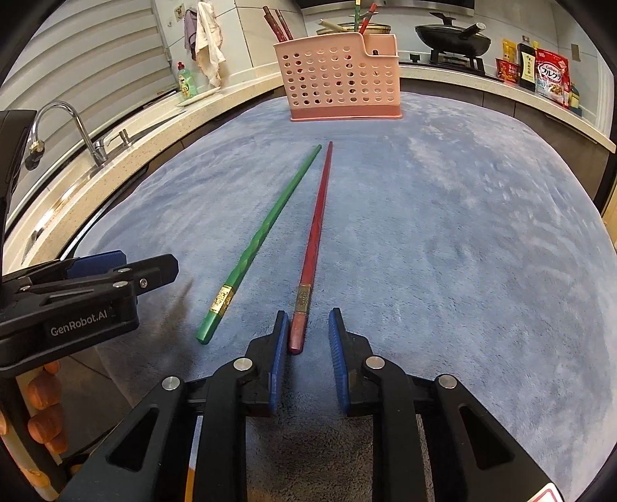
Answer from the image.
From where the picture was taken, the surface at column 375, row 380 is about 7.1 centimetres away.
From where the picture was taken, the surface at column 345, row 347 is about 8.9 centimetres away.
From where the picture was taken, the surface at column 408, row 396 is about 6.0 centimetres away.
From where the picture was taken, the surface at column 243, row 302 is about 14.0 centimetres away.
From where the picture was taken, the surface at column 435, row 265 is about 13.3 centimetres away.
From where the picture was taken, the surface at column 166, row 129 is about 37.6 centimetres away.
